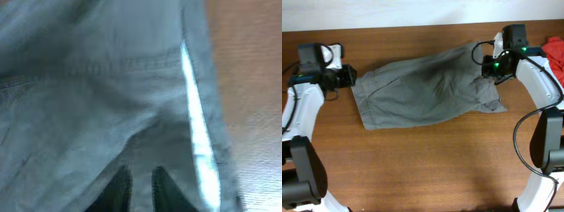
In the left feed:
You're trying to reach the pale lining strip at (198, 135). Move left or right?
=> right
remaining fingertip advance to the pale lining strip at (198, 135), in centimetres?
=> 7.7 centimetres
